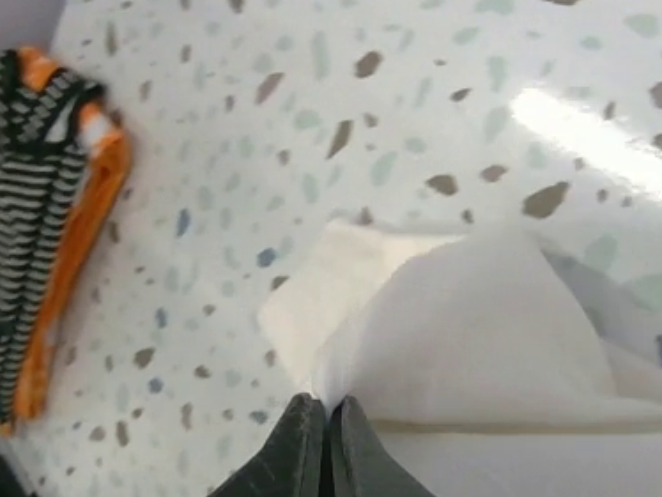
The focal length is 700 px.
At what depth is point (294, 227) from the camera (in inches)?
17.44

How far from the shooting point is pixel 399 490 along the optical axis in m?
0.088

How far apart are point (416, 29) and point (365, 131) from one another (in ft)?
0.204

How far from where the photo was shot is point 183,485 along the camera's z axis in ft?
1.606

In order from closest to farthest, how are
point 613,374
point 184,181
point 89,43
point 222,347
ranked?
point 613,374 → point 222,347 → point 184,181 → point 89,43

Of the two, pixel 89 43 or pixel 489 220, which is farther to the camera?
pixel 89 43

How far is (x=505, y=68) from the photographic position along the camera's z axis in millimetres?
364

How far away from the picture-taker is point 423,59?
395 mm

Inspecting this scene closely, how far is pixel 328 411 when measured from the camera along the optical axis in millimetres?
131

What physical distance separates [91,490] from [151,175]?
26.4 centimetres

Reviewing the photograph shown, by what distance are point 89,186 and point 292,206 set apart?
0.184 meters

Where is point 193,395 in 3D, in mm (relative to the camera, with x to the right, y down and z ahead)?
(-98, 105, 489)

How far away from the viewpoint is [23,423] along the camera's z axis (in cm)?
63.1

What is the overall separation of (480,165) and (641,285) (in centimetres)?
10.2

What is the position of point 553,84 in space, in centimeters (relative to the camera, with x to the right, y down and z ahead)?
(10.8, -7.9, 34.7)

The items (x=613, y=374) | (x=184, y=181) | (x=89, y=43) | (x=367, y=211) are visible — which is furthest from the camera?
(x=89, y=43)

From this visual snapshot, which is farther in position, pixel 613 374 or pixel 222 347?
pixel 222 347

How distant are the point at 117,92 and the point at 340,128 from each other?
235 mm

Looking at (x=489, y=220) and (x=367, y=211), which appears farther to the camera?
(x=367, y=211)

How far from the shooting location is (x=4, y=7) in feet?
2.098

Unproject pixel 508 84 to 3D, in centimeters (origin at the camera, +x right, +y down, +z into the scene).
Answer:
(9.0, -8.2, 36.1)

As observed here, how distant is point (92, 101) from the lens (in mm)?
568

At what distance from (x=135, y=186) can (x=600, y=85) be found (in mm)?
354
